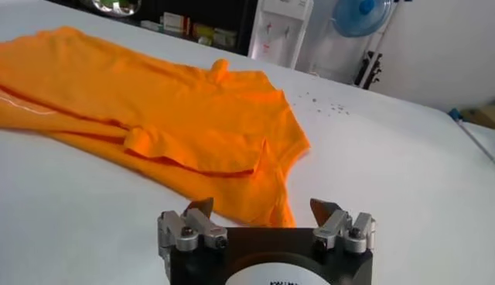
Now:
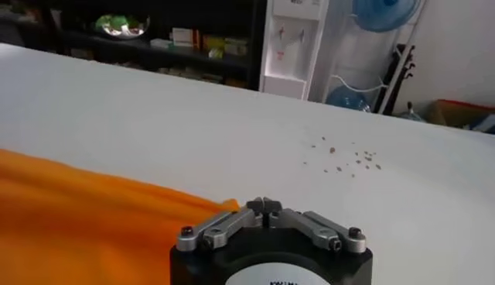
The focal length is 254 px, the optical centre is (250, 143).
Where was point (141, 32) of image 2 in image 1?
[131, 12]
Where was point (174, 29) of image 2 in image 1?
[165, 13]
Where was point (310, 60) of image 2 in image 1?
[292, 55]
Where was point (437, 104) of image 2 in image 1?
hidden
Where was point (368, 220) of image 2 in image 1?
[338, 138]
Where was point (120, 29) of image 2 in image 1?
[110, 6]
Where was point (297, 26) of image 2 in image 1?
[283, 23]
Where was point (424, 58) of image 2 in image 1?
[389, 66]
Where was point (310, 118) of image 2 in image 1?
[297, 81]
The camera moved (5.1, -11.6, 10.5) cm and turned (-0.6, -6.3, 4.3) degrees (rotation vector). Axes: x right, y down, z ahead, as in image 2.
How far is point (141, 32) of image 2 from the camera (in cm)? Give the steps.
Match in image 1: (131, 12)
Lens distortion: small
With the camera's turn undone = (131, 12) rotated by (0.6, 6.3, -4.3) degrees = (154, 23)
Parallax in x = 154 - 141 = 13 px
Pixels from centre = 154 - 250 = -96 px
Depth = (focal length * move right - pixels from centre * move ahead) / parallax = (254 * 5.1 - (-96) * 10.5) / 13 = (1295.4 - (-1008)) / 13 = 2303.4 / 13 = 177.2 cm
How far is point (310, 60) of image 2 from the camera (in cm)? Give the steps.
Match in image 1: (292, 55)
Lens distortion: small
With the camera's turn undone = (292, 55) rotated by (0.6, 6.3, -4.3) degrees = (314, 46)
Parallax in y = 46 - 60 = -14 px
Pixels from centre = 46 - 143 = -97 px
Depth = (focal length * move down - pixels from centre * move ahead) / parallax = (254 * (-11.6) - (-97) * 10.5) / (-14) = (-2946.4 - (-1018.5)) / (-14) = -1927.9 / (-14) = 137.7 cm
